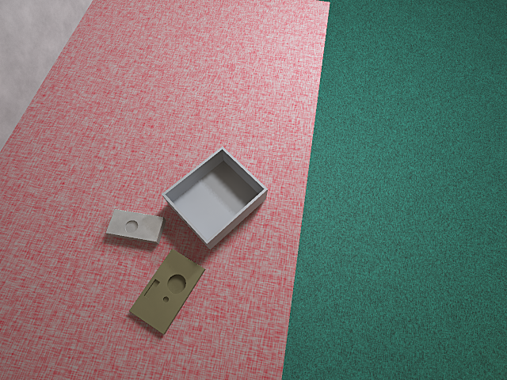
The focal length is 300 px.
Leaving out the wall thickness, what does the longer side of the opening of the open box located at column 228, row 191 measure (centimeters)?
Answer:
15.1
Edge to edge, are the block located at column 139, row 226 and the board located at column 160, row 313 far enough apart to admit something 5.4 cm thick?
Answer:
no
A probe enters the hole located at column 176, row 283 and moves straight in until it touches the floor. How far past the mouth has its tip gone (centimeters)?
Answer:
1.0
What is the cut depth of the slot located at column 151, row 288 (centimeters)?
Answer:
0.6
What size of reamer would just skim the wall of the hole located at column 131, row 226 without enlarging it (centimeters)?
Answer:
2.6
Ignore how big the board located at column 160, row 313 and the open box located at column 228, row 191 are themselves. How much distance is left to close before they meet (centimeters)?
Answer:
3.7
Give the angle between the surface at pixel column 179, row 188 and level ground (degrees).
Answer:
89
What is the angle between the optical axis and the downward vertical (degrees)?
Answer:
23
